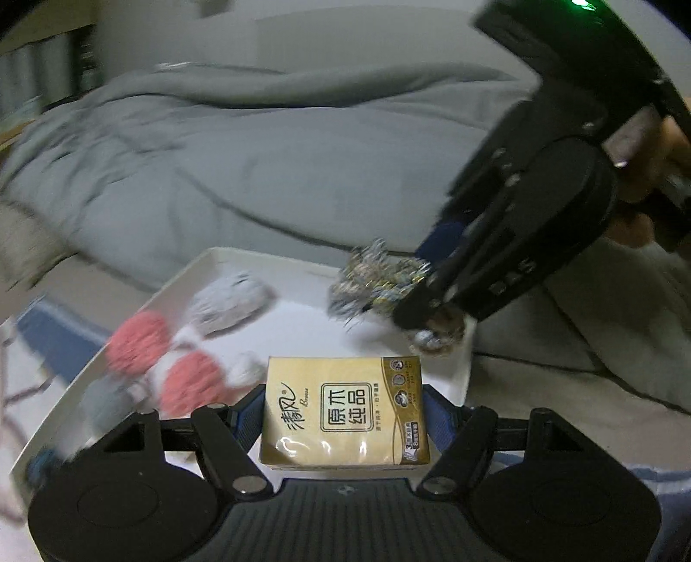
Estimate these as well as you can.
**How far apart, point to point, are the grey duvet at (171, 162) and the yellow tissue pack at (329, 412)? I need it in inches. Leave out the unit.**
17.1

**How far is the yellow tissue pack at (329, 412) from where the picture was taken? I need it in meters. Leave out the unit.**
0.124

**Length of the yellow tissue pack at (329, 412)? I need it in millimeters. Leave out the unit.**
64

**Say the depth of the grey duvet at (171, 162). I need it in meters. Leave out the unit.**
0.375

